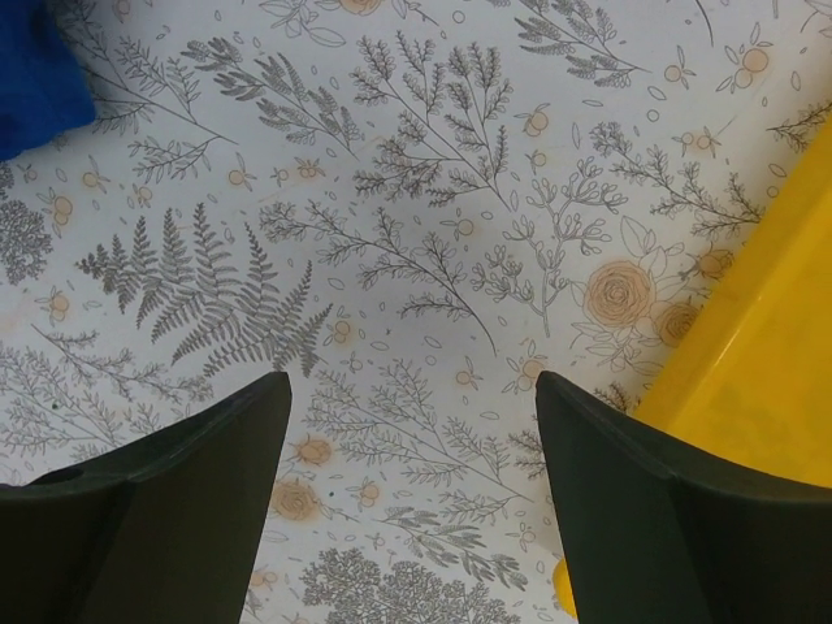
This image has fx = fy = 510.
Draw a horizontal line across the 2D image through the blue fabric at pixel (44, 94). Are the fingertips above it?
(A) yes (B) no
B
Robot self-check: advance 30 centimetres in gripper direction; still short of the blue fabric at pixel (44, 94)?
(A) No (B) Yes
A
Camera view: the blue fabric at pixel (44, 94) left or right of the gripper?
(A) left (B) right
A
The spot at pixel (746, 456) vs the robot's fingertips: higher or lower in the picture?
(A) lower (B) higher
A
